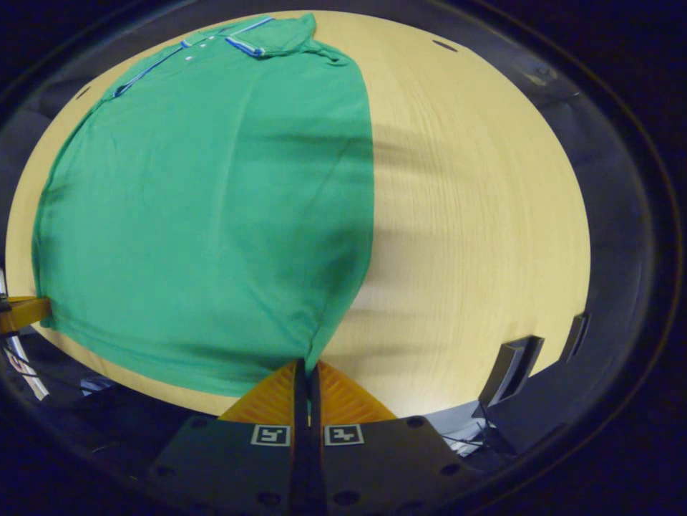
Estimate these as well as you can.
(1) farther from camera: the tabletop at (476, 215) than the shirt at (219, 215)? Answer in JSON.
Solution: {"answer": true}
(2) If you measured from the camera, would the surface at (127, 198) or the surface at (445, 394) be closer? Answer in JSON.
Solution: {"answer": "surface at (127, 198)"}
(3) How far apart are the surface at (220, 128) and the tabletop at (476, 215) in real space, point to point? Use millimeters. Answer in JSON.
Solution: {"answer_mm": 196}
(4) Guess how far the surface at (340, 264) is from the lens. Use millimeters. Answer in JSON.
Solution: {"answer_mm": 131}
